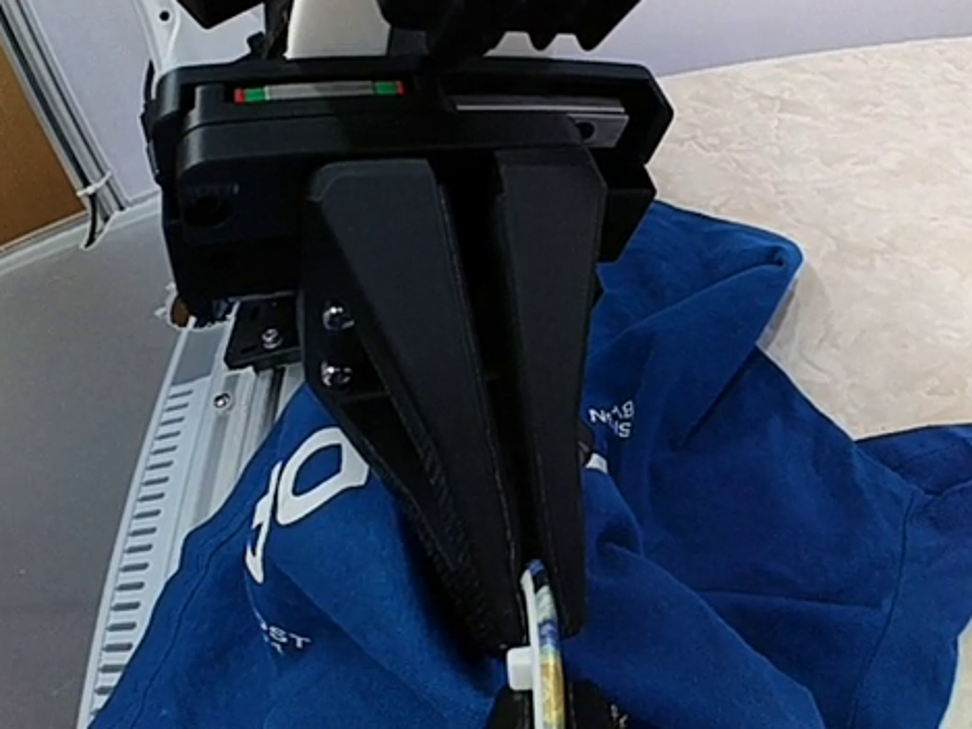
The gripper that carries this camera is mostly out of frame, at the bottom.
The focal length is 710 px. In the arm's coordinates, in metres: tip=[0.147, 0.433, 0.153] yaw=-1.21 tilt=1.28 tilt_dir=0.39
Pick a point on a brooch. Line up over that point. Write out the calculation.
Brooch: pixel (541, 686)
Going straight down, the gripper lands: below the image
Error right in the image ~ 0.002 m
Error up in the image ~ -0.001 m
Image right, in the arm's axes = (cos(yaw), sin(yaw)) = (cos(-1.21), sin(-1.21)) = (0.353, -0.936)
Image up, in the arm's axes = (-sin(yaw), cos(yaw)) = (0.936, 0.353)
Move = error right * image right + error up * image up = 0.002 * (0.353, -0.936) + (-0.001) * (0.936, 0.353) = (0.000, -0.002) m
Target = tip + move = (0.147, 0.433) + (0.000, -0.002) = (0.147, 0.431) m
Distance to move = sqrt(0.000**2 + (-0.002)**2) = 0.002 m
Lined up before moving (within 0.02 m)? 0.002 < 0.02, so yes
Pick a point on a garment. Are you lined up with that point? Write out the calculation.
Garment: pixel (778, 551)
Going straight down, the gripper lands: below the image
Error right in the image ~ 0.073 m
Error up in the image ~ 0.093 m
Image right, in the arm's axes = (cos(yaw), sin(yaw)) = (cos(-1.21), sin(-1.21)) = (0.353, -0.936)
Image up, in the arm's axes = (-sin(yaw), cos(yaw)) = (0.936, 0.353)
Move = error right * image right + error up * image up = 0.073 * (0.353, -0.936) + 0.093 * (0.936, 0.353) = (0.113, -0.035) m
Target = tip + move = (0.147, 0.433) + (0.113, -0.035) = (0.260, 0.398) m
Distance to move = sqrt(0.113**2 + (-0.035)**2) = 0.118 m
Lined up (within 0.02 m)? 0.118 >= 0.02, so no
